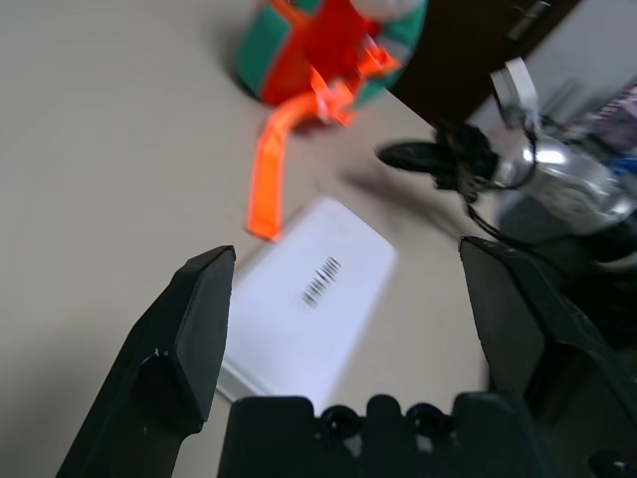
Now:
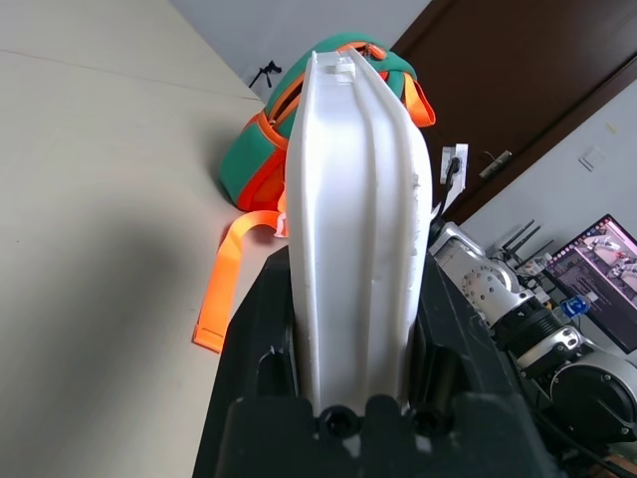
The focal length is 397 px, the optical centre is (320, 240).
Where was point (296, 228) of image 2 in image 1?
moved
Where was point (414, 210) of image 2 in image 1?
moved
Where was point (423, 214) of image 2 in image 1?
moved
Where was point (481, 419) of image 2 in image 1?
on the gripper
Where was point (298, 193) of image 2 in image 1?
moved
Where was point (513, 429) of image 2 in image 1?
on the gripper
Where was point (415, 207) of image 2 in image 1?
moved
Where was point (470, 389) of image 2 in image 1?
on the gripper
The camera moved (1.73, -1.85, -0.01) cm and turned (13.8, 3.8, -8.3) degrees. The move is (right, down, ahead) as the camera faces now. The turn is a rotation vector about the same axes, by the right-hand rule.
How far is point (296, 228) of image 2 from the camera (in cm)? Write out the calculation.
Same point in image 1: it moved, so can't triangulate
Depth by eye ~ 7.8 cm
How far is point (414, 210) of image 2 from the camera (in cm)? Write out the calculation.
Same point in image 1: it moved, so can't triangulate
Depth by eye ~ 7.6 cm
